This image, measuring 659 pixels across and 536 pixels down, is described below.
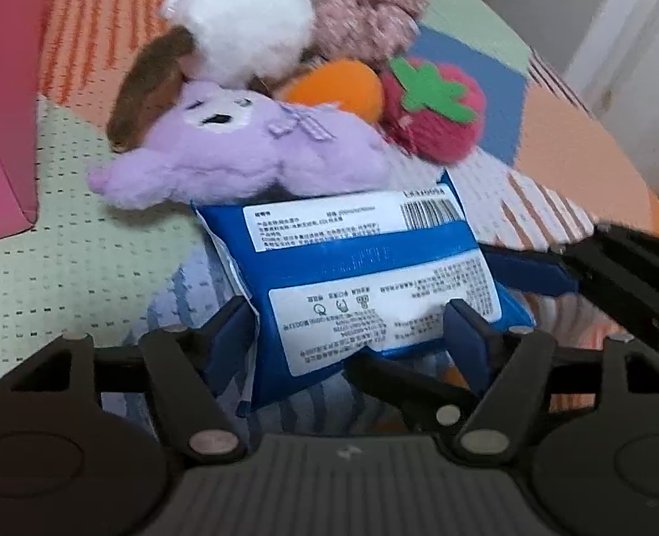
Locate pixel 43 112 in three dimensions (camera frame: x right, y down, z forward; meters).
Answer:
(-0.160, -0.079, 0.209)

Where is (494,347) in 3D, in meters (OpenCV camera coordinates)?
(0.041, 0.021, 0.110)

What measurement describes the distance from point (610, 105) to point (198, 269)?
969mm

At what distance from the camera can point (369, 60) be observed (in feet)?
0.850

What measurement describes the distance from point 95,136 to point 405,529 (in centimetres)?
22.7

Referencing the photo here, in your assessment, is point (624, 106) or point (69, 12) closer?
point (69, 12)

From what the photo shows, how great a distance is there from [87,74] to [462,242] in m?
0.228

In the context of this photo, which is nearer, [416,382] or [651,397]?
[651,397]

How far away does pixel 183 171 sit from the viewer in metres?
0.163

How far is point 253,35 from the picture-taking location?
0.203m

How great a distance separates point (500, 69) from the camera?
1.048ft

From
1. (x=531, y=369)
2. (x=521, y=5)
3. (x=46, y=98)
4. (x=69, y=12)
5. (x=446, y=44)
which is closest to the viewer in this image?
(x=531, y=369)

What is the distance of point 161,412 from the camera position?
7.2cm

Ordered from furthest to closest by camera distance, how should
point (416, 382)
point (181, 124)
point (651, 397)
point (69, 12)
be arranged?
point (69, 12)
point (181, 124)
point (416, 382)
point (651, 397)

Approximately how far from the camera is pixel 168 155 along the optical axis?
0.160 meters

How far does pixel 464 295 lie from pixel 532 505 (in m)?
0.128

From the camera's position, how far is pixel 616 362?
81 millimetres

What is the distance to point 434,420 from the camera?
0.425 feet

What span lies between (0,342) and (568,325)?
25.7cm

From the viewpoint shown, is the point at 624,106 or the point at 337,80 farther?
the point at 624,106

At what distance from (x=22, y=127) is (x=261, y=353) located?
14.9cm

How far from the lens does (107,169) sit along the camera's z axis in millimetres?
157

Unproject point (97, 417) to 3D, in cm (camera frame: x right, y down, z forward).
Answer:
(-3.7, 2.5, 6.5)
